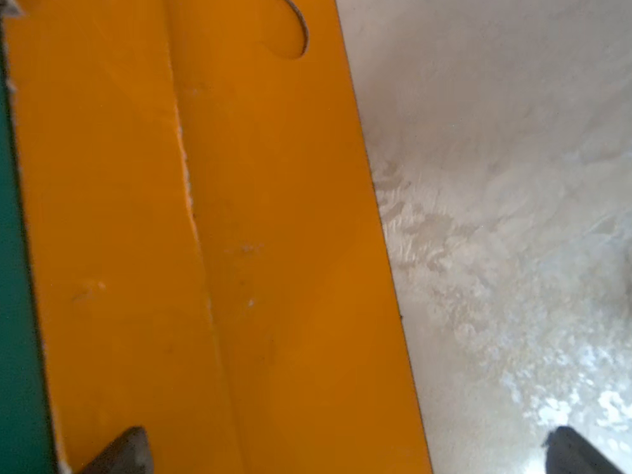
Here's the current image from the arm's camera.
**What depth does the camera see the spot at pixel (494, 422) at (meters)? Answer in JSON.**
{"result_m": 0.148}

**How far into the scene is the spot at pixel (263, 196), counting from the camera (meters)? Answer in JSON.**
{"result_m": 0.142}

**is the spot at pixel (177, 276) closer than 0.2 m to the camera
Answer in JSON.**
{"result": true}

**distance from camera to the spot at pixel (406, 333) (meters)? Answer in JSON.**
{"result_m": 0.173}

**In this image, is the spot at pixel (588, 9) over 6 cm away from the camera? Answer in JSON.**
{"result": true}

